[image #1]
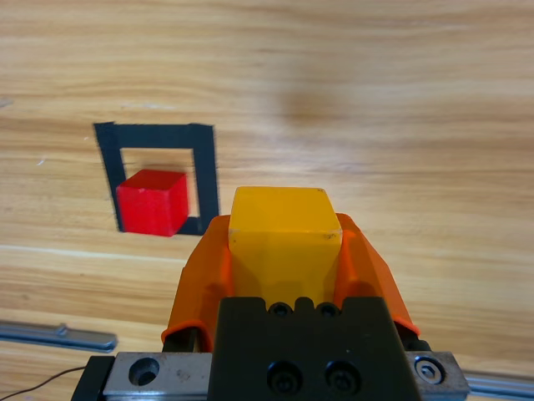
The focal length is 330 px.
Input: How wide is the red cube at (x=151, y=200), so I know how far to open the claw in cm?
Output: 5.5
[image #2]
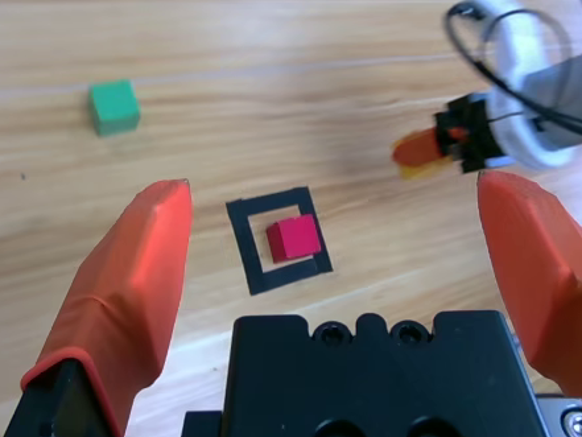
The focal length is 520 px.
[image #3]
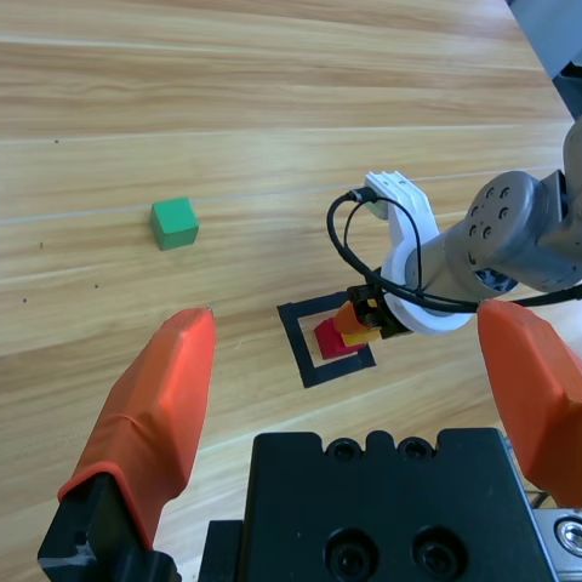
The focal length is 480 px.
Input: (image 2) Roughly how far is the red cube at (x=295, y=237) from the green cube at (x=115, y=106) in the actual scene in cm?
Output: 22.3
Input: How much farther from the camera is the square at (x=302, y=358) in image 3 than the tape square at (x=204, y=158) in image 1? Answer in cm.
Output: 29.3
